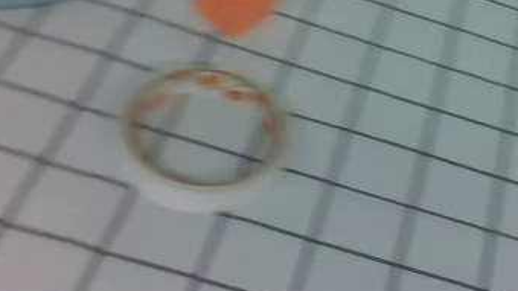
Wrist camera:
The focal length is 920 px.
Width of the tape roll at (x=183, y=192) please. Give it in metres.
I'd put it at 0.091 meters.
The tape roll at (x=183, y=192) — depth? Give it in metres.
The camera is 0.476 meters from the tape roll at (x=183, y=192).
